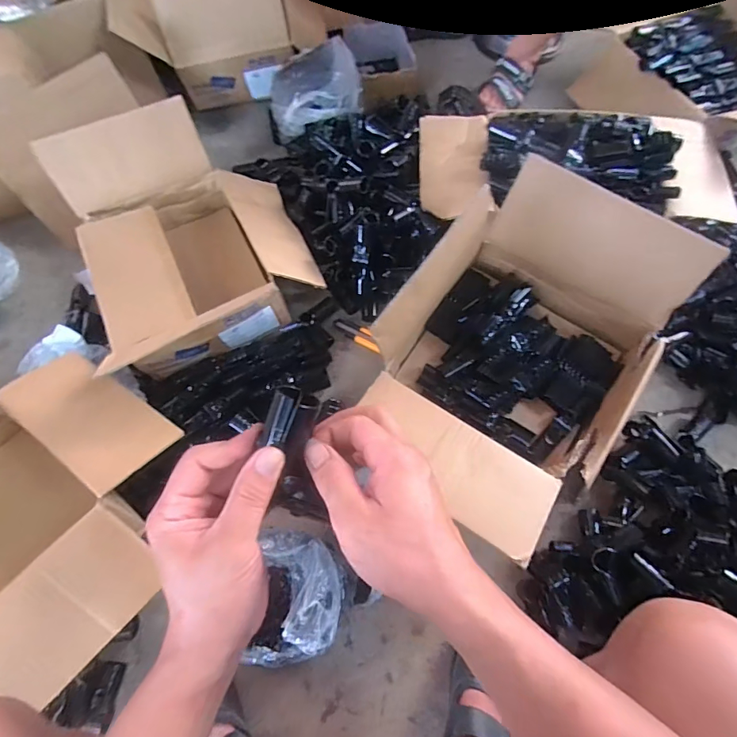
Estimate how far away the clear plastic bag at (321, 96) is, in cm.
104.2
